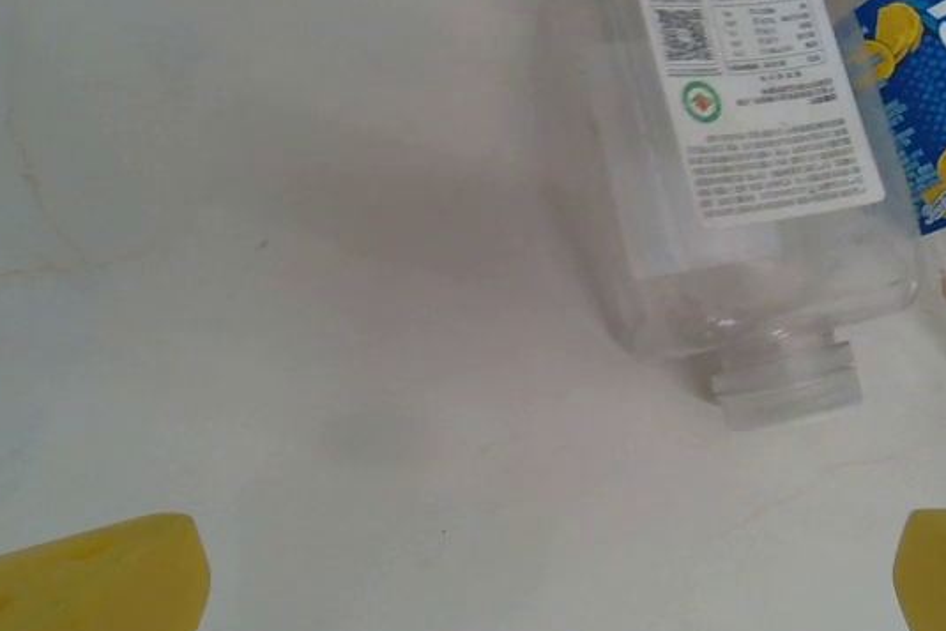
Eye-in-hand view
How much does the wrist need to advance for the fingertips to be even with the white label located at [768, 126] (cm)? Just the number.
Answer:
12.8
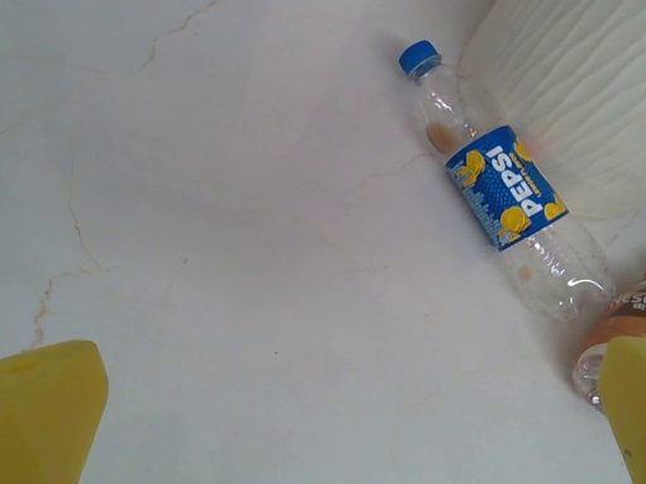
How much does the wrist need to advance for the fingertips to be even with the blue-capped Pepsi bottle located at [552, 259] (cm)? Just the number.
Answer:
20.9
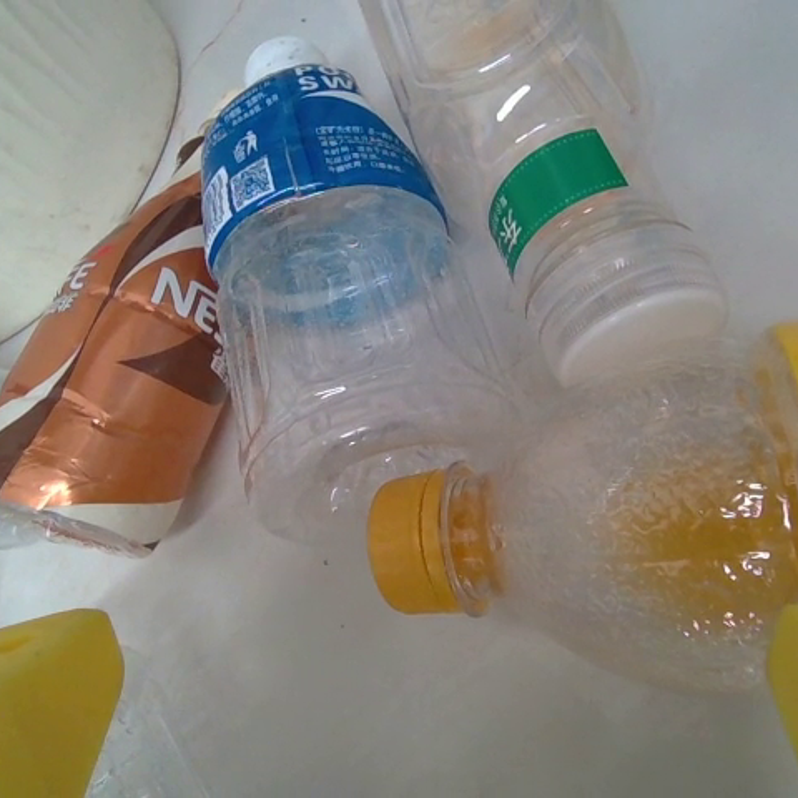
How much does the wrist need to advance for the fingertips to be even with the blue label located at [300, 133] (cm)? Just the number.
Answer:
11.0
